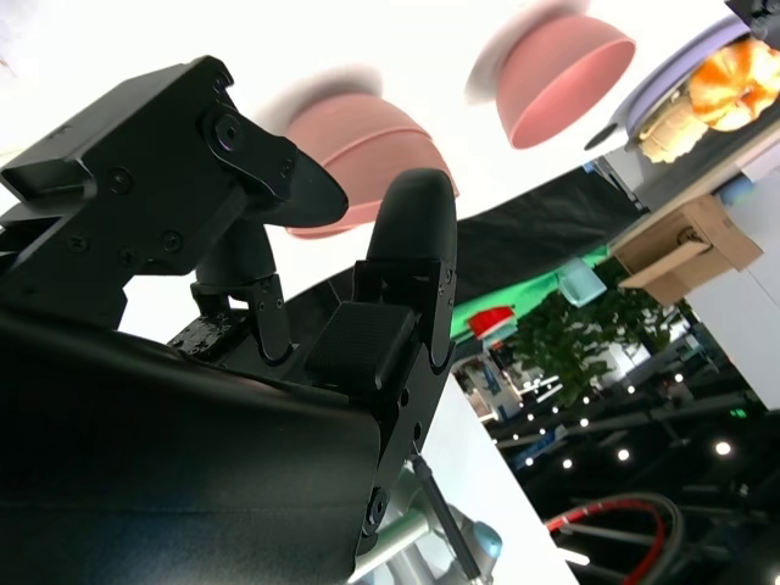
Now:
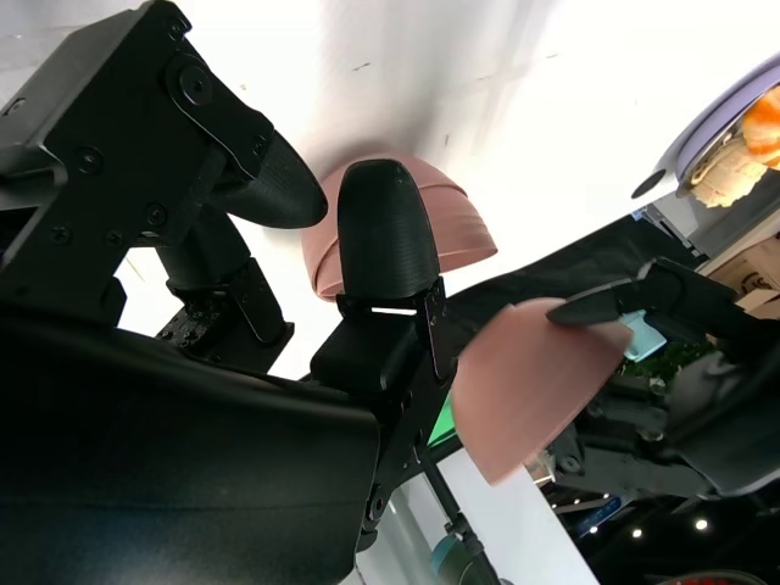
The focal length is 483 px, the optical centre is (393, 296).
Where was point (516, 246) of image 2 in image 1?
[473, 193]
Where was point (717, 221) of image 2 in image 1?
[660, 176]
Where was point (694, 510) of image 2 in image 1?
[618, 442]
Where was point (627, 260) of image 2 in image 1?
[575, 210]
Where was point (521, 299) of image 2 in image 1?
[474, 244]
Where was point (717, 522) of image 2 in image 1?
[636, 452]
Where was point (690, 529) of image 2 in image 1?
[613, 459]
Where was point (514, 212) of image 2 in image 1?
[474, 159]
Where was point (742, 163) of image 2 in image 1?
[687, 122]
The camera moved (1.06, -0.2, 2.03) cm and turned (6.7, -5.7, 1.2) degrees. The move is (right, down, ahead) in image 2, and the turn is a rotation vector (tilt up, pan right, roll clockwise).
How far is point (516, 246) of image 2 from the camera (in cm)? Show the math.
Same point in image 1: (473, 193)
Lens distortion: small
Corrected for the turn = (473, 193) rotated by (-6.7, 5.7, -1.2) degrees = (520, 247)
Disparity in x = 520 − 516 = 4 px, too small to triangulate
Estimated depth ≈ 62.8 cm
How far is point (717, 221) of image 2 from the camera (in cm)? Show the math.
Same point in image 1: (660, 176)
Lens distortion: small
Corrected for the turn = (660, 176) rotated by (-6.7, 5.7, -1.2) degrees = (717, 223)
Disparity in y = 223 − 221 = 2 px, too small to triangulate
Estimated depth ≈ 183.6 cm
